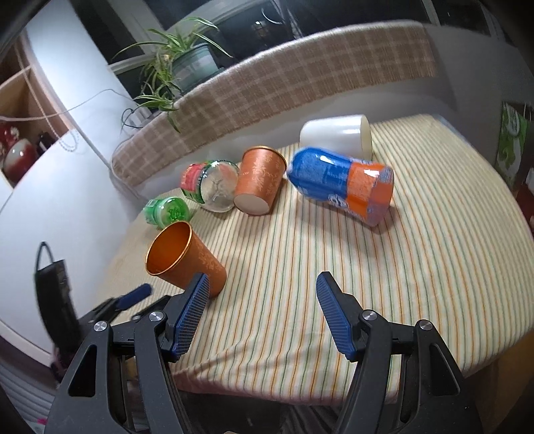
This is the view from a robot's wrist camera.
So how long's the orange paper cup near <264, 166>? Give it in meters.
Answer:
approximately 0.100 metres
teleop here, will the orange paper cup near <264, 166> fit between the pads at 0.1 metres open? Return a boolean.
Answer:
true
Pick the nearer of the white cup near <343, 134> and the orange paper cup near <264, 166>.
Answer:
the white cup
